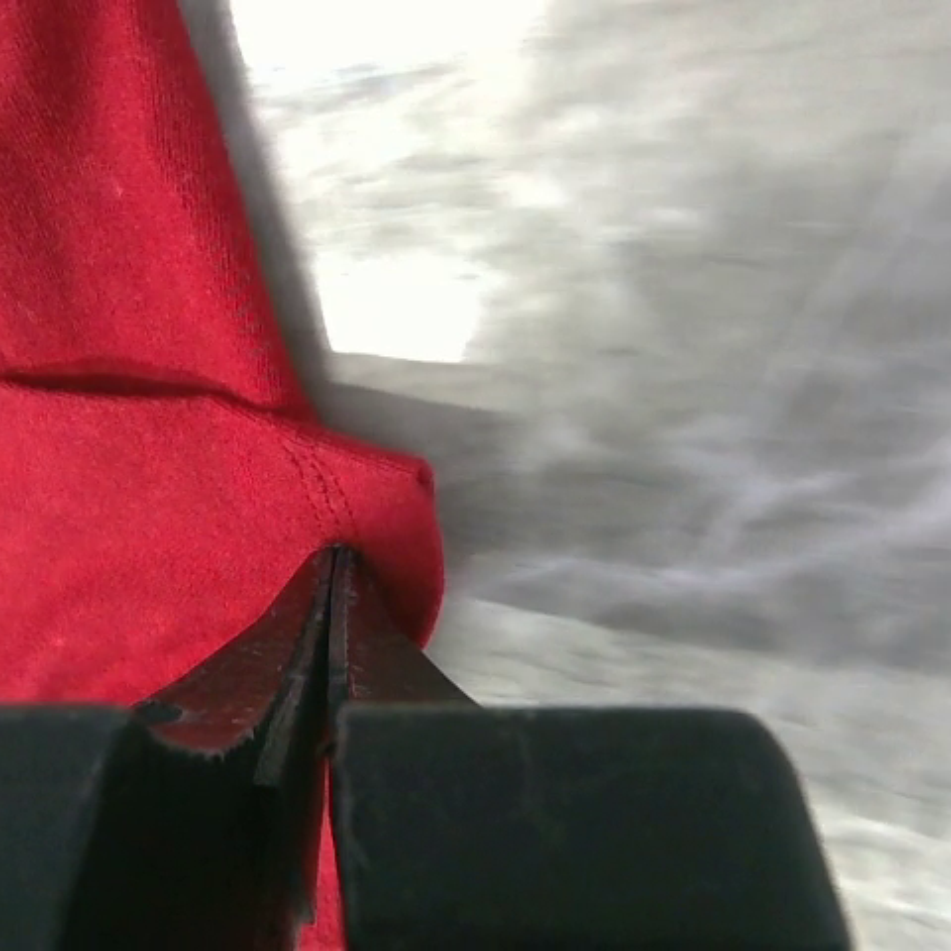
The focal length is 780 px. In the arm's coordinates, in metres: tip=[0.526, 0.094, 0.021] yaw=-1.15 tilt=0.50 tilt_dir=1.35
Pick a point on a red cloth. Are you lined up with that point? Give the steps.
Red cloth: pixel (24, 466)
Spot straight below the gripper: (340, 563)
Error right in the image ≈ -0.073 m
Error up in the image ≈ 0.005 m
Image right, in the arm's axes = (cos(yaw), sin(yaw)) = (cos(-1.15), sin(-1.15)) = (0.408, -0.913)
Image up, in the arm's axes = (-sin(yaw), cos(yaw)) = (0.913, 0.408)
Move = error right × image right + error up × image up = -0.073 × (0.408, -0.913) + 0.005 × (0.913, 0.408) = (-0.025, 0.069) m
New position = tip + move = (0.526, 0.094) + (-0.025, 0.069) = (0.501, 0.163) m
Distance to move = √((-0.025)² + 0.069²) = 0.073 m
Lined up (within 0.02 m)? 0.073 ≥ 0.02, so no
